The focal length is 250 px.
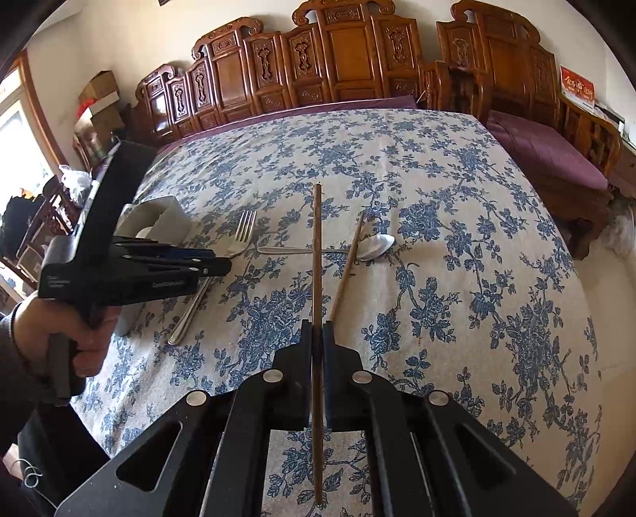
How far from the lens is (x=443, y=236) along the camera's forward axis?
22.7cm

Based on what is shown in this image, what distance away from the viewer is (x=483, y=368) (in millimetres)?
141

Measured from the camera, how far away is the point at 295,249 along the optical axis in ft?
0.841

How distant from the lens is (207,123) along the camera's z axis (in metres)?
1.291

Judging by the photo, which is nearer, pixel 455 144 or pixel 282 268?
pixel 282 268

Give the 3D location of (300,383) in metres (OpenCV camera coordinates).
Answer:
(-0.006, 0.040, 0.079)

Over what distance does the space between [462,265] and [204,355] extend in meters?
0.252

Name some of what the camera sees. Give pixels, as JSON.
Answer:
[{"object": "chopstick", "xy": [317, 254]}]

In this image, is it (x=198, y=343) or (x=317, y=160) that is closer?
(x=198, y=343)

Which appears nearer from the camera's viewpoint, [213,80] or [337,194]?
[337,194]

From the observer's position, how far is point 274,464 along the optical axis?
5.12 inches

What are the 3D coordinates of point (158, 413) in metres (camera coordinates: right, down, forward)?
(-0.148, 0.136, 0.163)

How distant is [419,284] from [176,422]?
7.83 inches

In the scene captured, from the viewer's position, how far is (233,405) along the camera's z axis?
0.063 m

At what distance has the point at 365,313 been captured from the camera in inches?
7.65

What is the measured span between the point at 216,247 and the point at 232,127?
114.0 cm

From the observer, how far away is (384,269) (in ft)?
0.712

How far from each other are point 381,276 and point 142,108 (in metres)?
2.233
